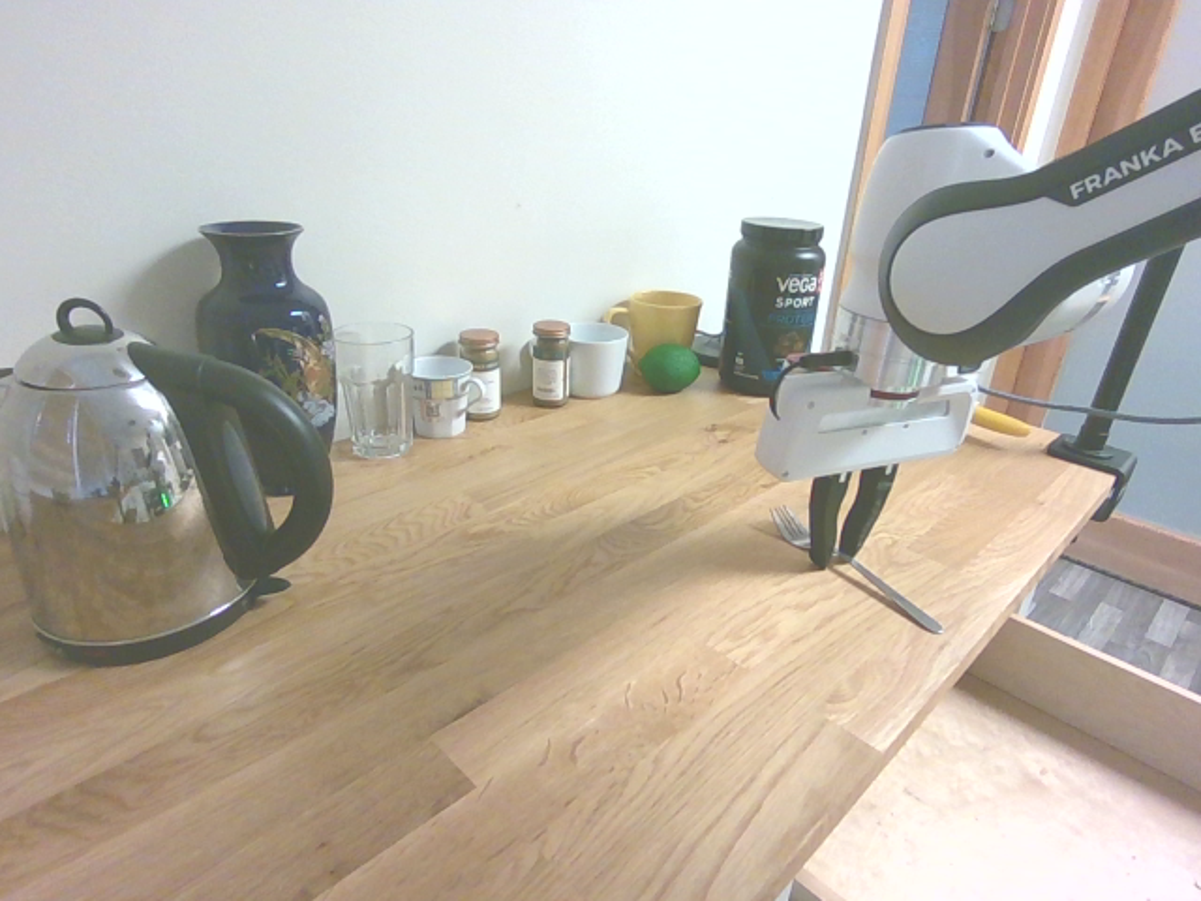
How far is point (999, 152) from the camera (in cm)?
47.1
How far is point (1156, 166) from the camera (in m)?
0.335
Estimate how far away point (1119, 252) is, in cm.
35.2
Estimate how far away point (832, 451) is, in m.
0.566
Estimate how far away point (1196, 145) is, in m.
0.325
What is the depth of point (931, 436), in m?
0.610
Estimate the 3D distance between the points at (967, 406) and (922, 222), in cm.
25.4
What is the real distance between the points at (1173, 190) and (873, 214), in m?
0.200
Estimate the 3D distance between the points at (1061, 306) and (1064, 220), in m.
0.054
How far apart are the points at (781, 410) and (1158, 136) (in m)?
0.268
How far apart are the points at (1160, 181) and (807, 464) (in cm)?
27.9
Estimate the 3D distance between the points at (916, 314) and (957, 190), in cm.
6.8
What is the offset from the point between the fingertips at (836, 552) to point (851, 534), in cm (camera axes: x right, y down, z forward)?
1.6, -1.6, 0.8
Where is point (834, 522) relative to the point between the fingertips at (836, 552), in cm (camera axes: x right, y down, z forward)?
-1.3, -3.0, -3.5
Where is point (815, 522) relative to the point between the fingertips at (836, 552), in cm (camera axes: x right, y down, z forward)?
-2.7, -2.9, -2.9
